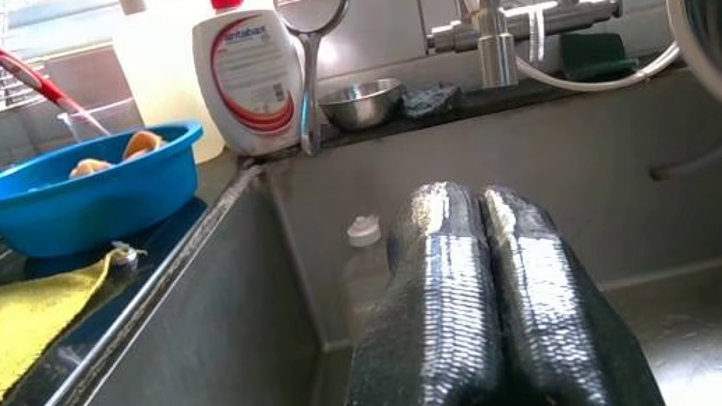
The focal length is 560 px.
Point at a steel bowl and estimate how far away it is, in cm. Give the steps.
Pixel: (368, 103)
Endpoints: (326, 114), (401, 97)
Apparent size = √((401 - 326)² + (114 - 97)²) = 77 px
True size ≈ 7.4 cm
Depth = focal length · true size / apparent size = 560 · 7.4 / 77 = 53.8 cm
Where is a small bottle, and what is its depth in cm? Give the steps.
Pixel: (244, 53)
Endpoints: (195, 64), (288, 33)
Apparent size = √((288 - 195)² + (64 - 33)²) = 98 px
True size ≈ 8.8 cm
Depth = focal length · true size / apparent size = 560 · 8.8 / 98 = 50.3 cm
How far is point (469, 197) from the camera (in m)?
0.087
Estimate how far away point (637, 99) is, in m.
0.545
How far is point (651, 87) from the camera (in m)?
0.541
